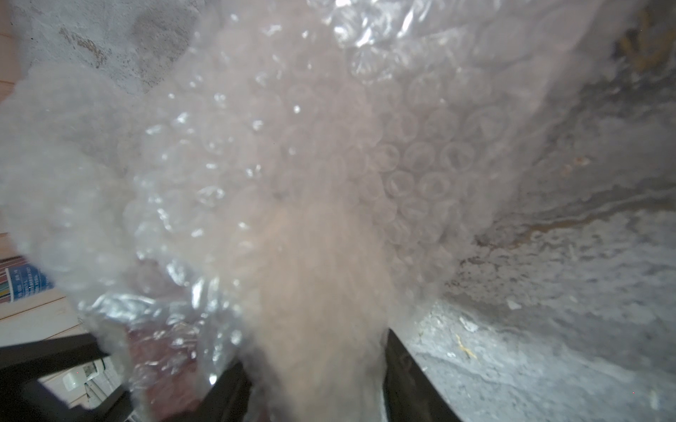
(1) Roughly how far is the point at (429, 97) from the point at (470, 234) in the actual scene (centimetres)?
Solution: 5.5
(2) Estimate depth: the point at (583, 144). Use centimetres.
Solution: 8.5
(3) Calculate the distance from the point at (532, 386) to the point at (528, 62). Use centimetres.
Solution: 11.7
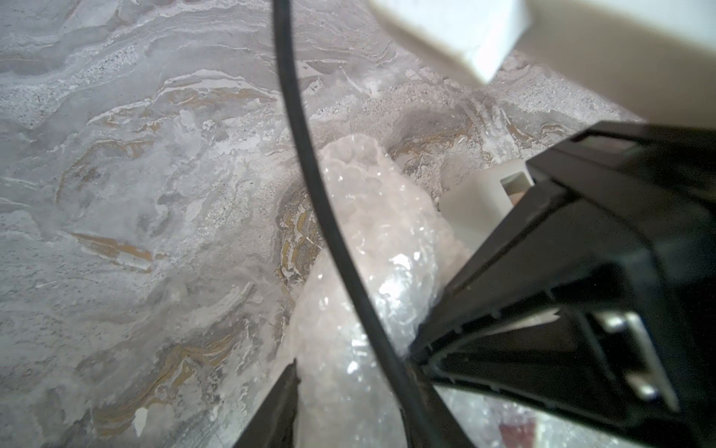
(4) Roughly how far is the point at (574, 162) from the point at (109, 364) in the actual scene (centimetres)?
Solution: 23.4
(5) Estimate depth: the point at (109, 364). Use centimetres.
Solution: 14.1
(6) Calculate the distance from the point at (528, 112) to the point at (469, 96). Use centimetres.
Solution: 6.8
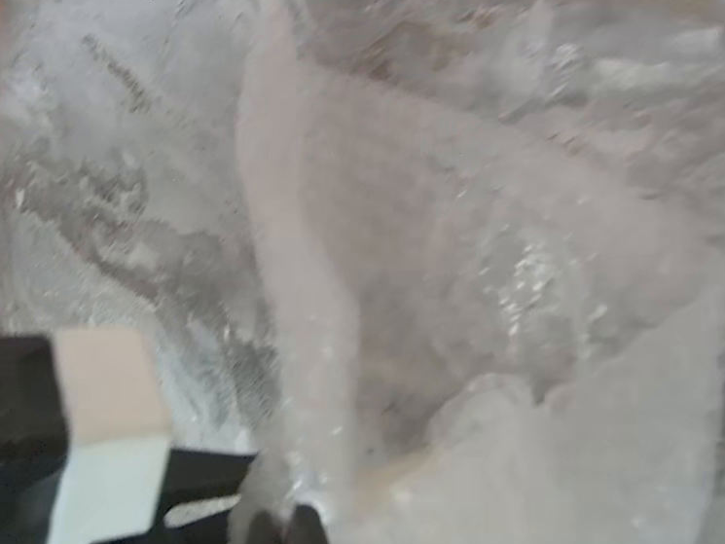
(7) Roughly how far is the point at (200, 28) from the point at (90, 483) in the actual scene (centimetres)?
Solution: 30.0
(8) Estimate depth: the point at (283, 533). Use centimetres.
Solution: 9.5
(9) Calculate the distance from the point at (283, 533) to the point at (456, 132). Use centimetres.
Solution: 18.5
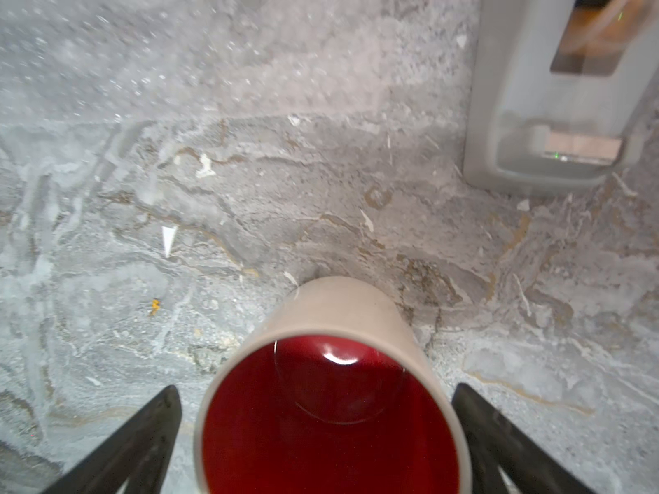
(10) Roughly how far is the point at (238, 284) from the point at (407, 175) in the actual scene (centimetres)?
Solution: 11.6
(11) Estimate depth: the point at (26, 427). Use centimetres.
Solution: 19.6
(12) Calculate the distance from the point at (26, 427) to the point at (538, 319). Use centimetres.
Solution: 34.9
